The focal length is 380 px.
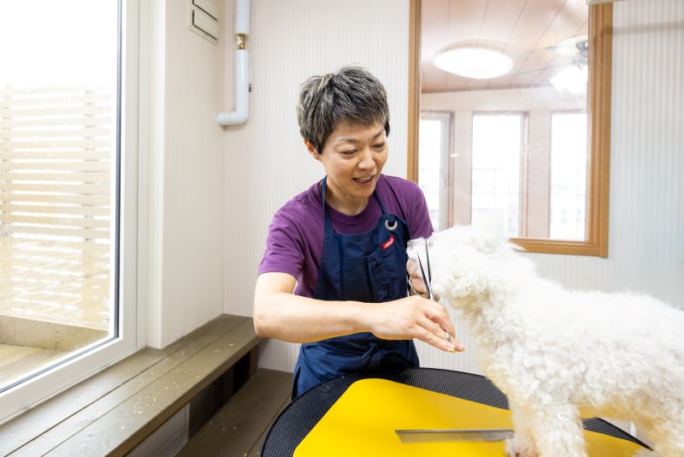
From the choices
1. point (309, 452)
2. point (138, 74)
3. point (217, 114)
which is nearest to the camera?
point (309, 452)

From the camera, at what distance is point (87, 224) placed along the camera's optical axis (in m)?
1.48

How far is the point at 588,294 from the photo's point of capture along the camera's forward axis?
704 mm

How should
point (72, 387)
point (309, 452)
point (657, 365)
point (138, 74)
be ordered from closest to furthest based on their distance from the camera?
point (657, 365) → point (309, 452) → point (72, 387) → point (138, 74)

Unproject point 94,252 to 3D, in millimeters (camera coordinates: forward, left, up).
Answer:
(1522, 998, -95)

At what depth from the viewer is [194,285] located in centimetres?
191

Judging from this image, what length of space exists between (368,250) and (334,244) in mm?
96

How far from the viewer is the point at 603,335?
60 cm

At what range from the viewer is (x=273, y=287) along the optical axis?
833 mm

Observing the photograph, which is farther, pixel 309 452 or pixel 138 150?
pixel 138 150

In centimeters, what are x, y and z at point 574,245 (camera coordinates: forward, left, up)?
(165, -102, -7)

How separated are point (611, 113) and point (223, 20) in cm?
194

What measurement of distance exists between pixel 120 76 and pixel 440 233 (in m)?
1.49

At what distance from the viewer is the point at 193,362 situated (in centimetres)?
157

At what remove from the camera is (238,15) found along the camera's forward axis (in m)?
1.94

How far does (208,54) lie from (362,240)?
4.88ft

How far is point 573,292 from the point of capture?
0.70m

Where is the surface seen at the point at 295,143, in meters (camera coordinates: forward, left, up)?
(1.97, 0.24, 0.44)

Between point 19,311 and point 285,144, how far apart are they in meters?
1.28

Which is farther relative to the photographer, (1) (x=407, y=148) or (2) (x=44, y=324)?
(1) (x=407, y=148)

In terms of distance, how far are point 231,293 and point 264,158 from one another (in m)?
0.78

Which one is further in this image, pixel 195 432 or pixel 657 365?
pixel 195 432

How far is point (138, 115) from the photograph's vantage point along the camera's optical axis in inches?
63.3
